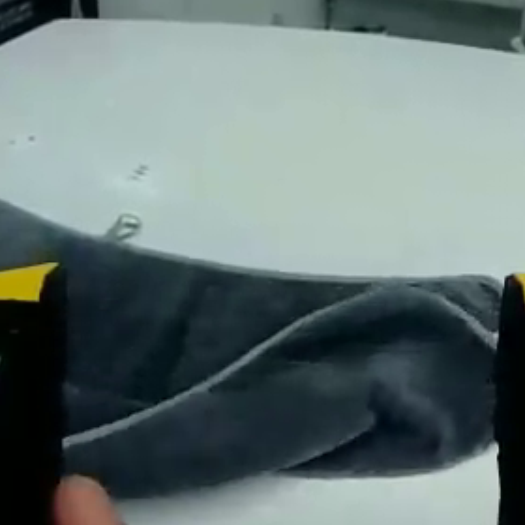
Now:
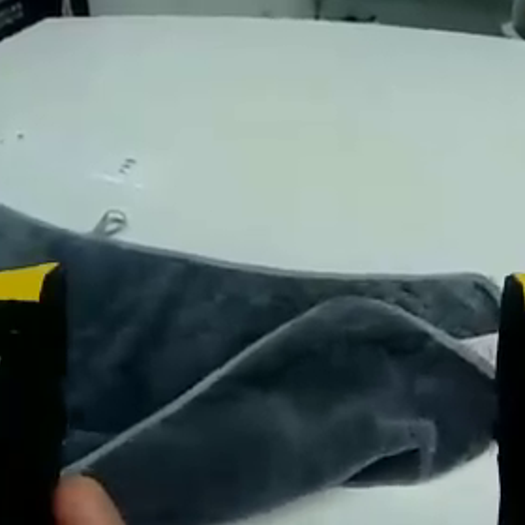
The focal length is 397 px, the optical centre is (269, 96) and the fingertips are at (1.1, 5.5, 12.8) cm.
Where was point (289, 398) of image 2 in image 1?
[296, 391]
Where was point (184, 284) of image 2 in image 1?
[197, 287]
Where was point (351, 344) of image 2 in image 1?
[360, 339]
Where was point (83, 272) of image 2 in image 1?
[94, 274]
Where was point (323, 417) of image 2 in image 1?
[331, 409]
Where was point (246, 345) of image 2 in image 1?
[256, 344]
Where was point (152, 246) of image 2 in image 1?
[166, 251]
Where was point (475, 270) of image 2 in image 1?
[482, 273]
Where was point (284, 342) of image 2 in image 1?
[293, 339]
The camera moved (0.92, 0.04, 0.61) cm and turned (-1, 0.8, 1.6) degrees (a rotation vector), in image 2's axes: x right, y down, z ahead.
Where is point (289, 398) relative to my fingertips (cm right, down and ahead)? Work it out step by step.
Match in image 1: (296, 391)
Lens distortion: too large to triangulate
Depth by eye ≈ 20.2 cm
Right of the camera ≈ 1.3 cm
Down from the camera ≈ 19.5 cm
From the fingertips = (right, down, depth) − fingertips = (1.3, 19.5, 20.2) − (1.1, 5.5, 12.8) = (0.2, 14.0, 7.4) cm
Would the fingertips close on that exact spot? no
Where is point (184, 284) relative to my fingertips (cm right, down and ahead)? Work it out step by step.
Match in image 1: (197, 287)
Lens distortion: too large to triangulate
Depth by eye ≈ 29.0 cm
Right of the camera ≈ -6.8 cm
Down from the camera ≈ 15.1 cm
From the fingertips = (right, down, depth) − fingertips = (-6.8, 15.1, 29.0) − (1.1, 5.5, 12.8) = (-7.9, 9.6, 16.2) cm
Would the fingertips close on that exact spot? no
